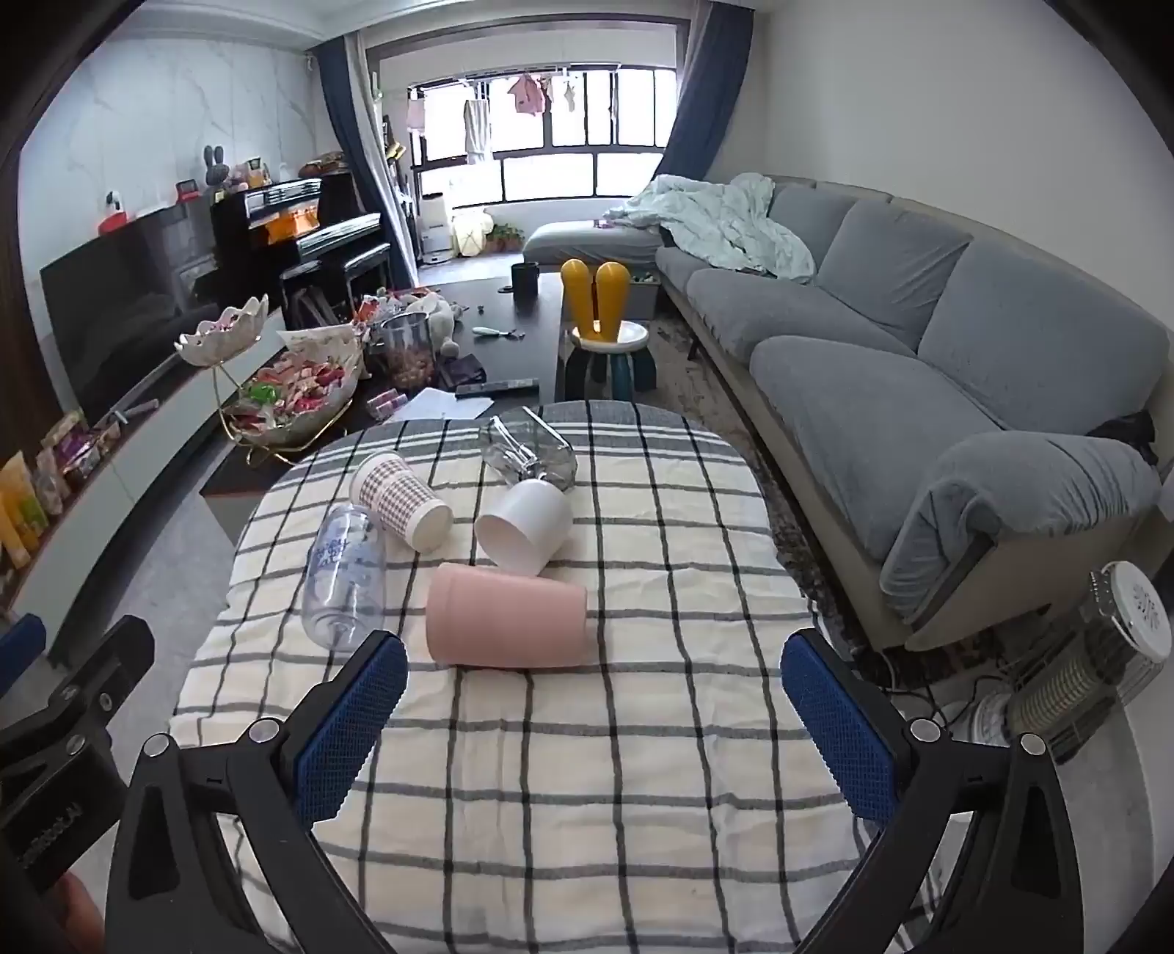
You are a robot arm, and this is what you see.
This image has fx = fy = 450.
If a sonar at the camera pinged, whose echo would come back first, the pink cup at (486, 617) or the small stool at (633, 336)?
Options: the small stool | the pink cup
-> the pink cup
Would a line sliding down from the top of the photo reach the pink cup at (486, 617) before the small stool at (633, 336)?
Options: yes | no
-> no
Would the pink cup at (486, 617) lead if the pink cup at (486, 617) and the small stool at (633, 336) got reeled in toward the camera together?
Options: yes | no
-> yes
